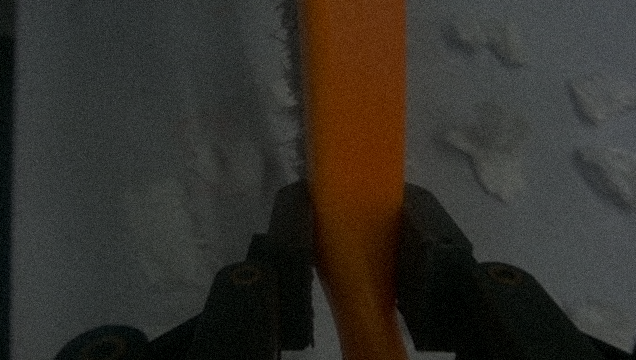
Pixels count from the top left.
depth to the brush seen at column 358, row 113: 8.4 centimetres
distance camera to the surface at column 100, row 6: 23.7 centimetres
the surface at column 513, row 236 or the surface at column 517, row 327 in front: the surface at column 517, row 327
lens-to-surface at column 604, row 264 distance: 20.5 centimetres
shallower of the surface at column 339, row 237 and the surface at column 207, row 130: the surface at column 339, row 237
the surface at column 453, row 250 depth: 7.4 centimetres
